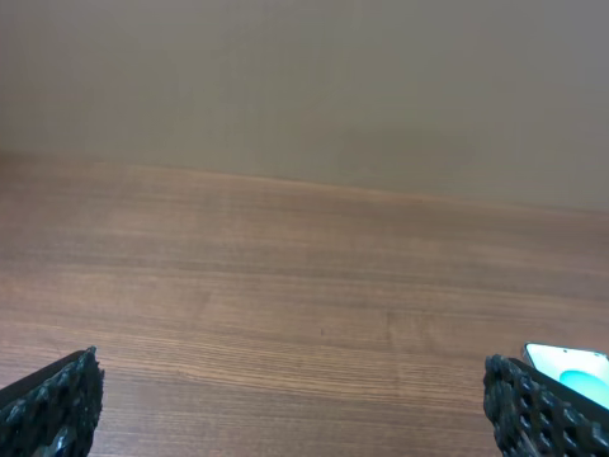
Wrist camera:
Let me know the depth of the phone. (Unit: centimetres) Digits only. 32.9
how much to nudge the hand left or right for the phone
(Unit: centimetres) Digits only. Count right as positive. +22.7
